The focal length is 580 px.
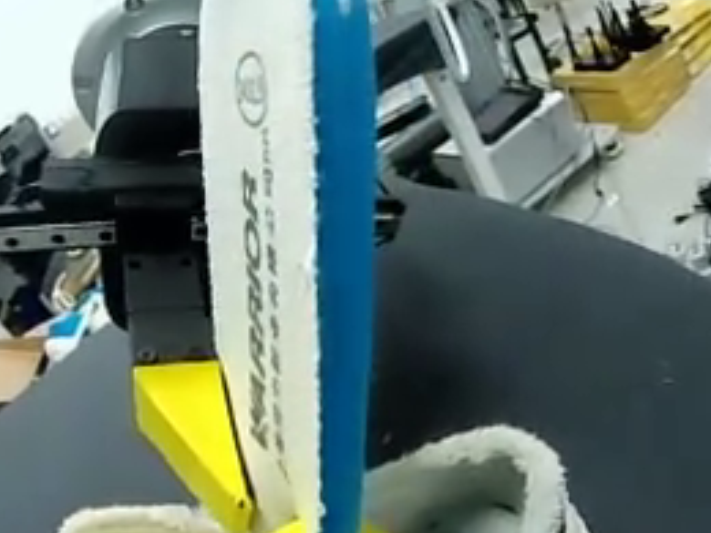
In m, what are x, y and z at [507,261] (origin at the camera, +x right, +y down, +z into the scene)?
(0.085, -0.004, 0.316)

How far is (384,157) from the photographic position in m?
2.11

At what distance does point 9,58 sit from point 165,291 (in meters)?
4.85

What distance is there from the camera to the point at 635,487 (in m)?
0.17

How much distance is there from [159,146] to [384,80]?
3.754 feet

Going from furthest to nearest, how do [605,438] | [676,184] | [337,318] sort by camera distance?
[676,184]
[605,438]
[337,318]

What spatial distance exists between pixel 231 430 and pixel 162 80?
12.2 cm

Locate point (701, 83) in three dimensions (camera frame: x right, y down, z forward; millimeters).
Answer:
(1438, -789, 2018)

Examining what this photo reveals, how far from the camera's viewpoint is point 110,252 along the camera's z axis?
170mm

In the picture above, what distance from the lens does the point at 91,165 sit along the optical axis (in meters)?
0.16

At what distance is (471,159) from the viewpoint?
1505 millimetres

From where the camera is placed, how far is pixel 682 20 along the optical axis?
202.1 centimetres

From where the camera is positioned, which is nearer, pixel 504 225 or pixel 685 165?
pixel 504 225

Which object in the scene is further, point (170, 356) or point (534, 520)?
point (170, 356)

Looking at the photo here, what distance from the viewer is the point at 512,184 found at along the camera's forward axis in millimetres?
1707

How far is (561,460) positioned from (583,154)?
5.968 ft

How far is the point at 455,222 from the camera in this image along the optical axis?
0.38m

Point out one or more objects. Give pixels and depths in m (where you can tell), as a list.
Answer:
- insole (283, 138)
- shoe (488, 490): 0.158 m
